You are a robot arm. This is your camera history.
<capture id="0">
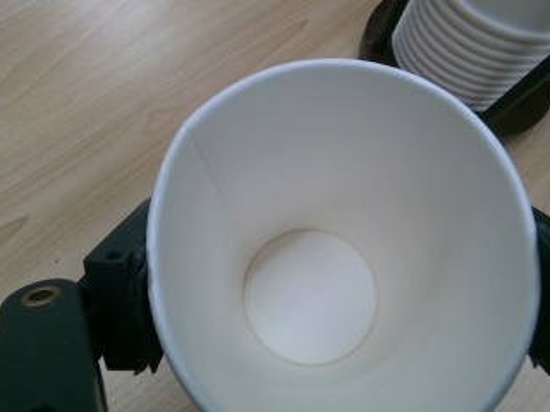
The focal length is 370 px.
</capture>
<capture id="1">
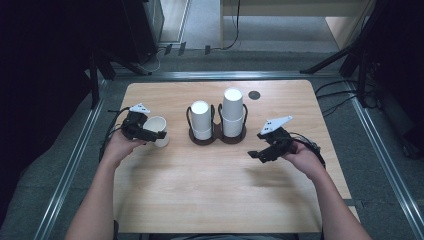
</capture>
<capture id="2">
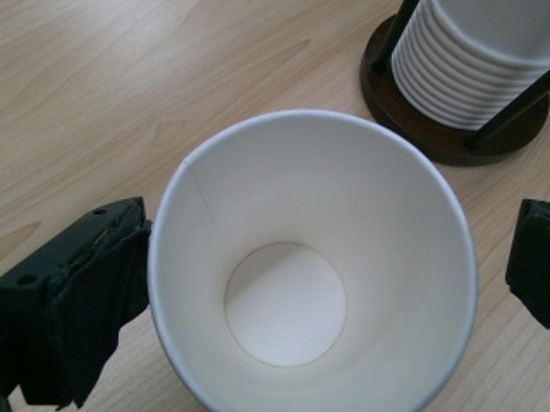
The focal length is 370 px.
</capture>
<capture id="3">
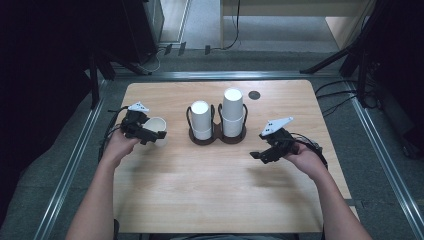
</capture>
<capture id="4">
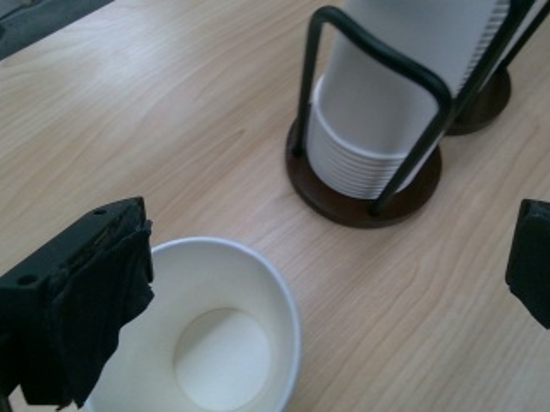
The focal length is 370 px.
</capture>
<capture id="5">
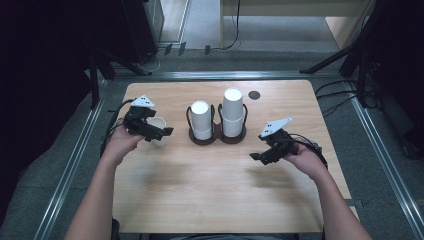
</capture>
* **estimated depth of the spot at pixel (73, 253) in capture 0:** 161mm.
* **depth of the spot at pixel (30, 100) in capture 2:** 199mm.
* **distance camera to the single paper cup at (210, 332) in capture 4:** 213mm.
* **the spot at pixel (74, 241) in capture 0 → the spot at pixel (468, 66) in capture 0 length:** 187mm.
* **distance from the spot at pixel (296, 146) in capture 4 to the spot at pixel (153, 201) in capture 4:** 101mm.
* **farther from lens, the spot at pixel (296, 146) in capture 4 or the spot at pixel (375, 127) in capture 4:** The spot at pixel (296, 146) in capture 4.
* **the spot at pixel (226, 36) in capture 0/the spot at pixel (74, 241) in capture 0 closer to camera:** The spot at pixel (74, 241) in capture 0.
